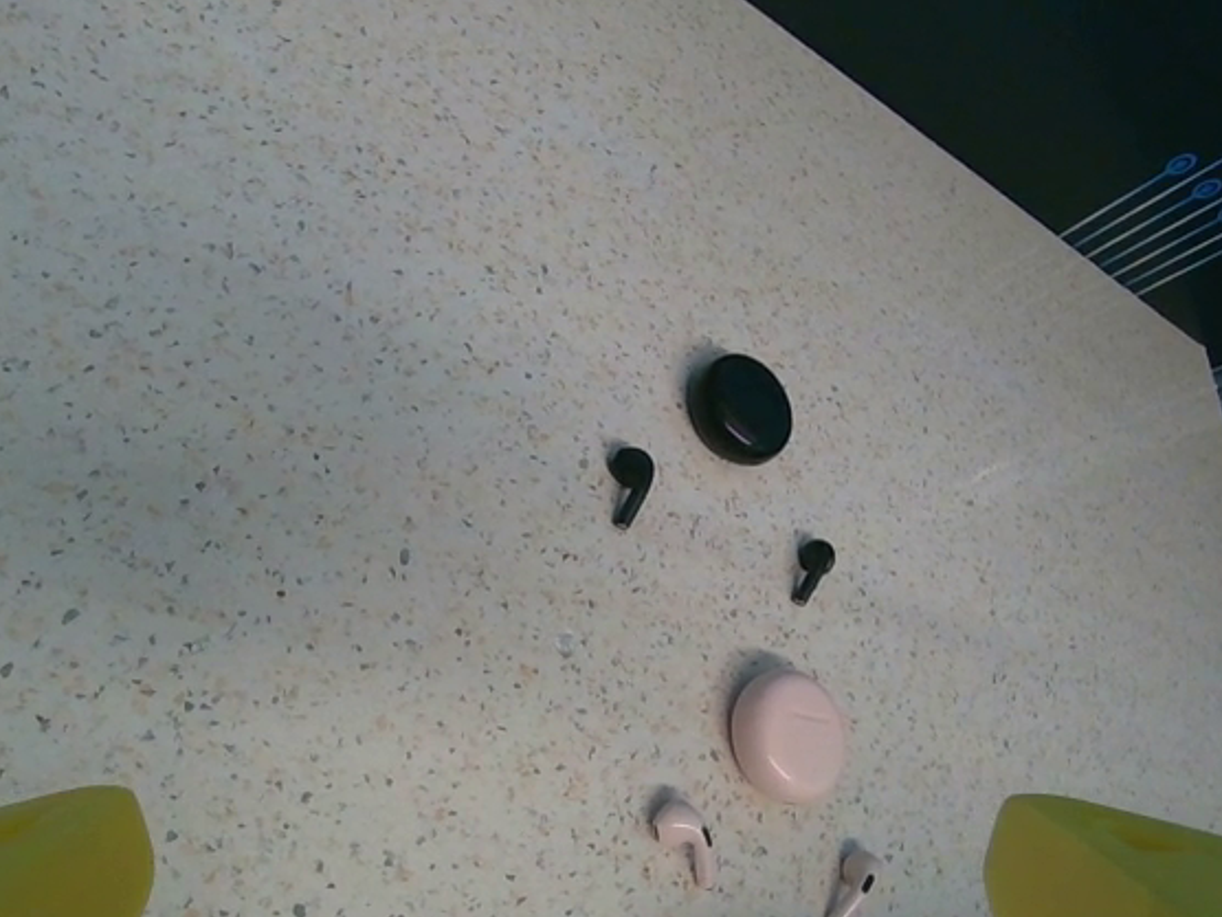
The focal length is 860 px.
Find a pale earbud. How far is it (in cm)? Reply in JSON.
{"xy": [678, 823], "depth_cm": 28.6}
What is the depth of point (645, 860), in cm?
28.5
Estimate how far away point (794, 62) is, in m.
0.517
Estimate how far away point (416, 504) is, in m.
0.281
